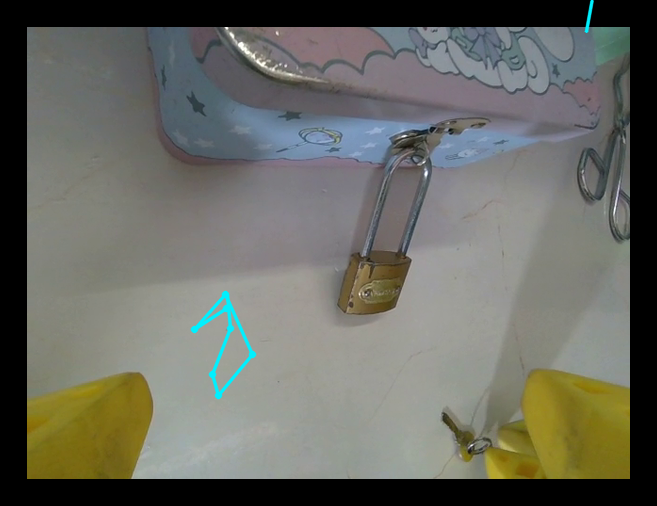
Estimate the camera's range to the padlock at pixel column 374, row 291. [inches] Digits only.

6.3

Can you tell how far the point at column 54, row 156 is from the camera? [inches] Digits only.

4.5

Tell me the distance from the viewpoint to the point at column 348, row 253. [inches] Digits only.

6.9

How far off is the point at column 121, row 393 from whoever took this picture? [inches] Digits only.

3.3

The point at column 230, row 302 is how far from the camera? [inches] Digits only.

5.6

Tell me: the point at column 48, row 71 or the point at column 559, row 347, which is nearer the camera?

point at column 48, row 71

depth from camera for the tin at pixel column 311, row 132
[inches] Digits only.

4.7

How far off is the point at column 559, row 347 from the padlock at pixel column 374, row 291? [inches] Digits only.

7.8

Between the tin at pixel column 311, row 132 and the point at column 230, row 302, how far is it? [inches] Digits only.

2.8

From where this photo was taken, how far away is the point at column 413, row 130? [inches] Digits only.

5.2

